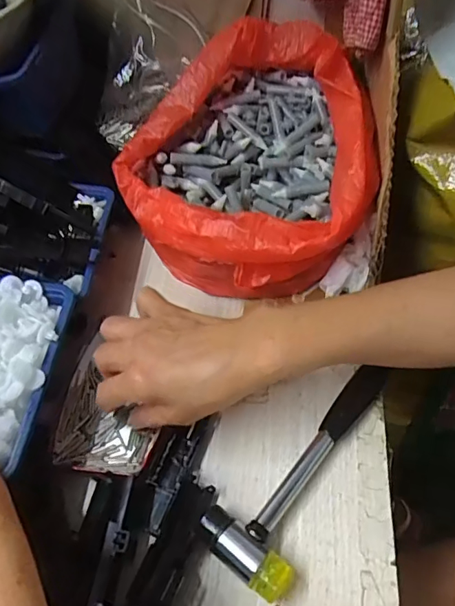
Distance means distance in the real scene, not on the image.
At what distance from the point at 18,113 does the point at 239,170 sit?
190 mm

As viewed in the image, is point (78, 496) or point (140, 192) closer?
point (78, 496)

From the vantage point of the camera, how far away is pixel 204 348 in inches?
11.85

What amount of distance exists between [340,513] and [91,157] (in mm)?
369

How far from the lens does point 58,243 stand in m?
0.397

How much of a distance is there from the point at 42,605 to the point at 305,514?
0.575ft

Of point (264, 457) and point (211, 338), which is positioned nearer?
point (211, 338)

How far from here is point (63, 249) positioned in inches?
15.64

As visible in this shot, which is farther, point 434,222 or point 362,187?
point 434,222

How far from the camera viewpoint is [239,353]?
0.971 feet

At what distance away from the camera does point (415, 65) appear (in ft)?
1.379

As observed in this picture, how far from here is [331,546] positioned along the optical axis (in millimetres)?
311

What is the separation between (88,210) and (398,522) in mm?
717

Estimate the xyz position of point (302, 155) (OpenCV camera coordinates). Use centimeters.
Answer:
(6.7, -13.1, 43.6)

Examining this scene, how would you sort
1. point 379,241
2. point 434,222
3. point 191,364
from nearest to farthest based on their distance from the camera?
point 191,364
point 379,241
point 434,222

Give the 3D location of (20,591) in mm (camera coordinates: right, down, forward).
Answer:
(-80, 112, 198)

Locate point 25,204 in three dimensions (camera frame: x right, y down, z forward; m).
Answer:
(-0.157, -0.077, 0.396)

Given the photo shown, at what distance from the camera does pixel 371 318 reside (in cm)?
30.1

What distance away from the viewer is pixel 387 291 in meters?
0.316

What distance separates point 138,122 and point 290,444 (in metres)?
0.325

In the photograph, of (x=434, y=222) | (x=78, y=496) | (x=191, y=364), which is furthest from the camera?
(x=434, y=222)

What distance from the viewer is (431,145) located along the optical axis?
1.292 feet

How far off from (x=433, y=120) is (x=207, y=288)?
226mm
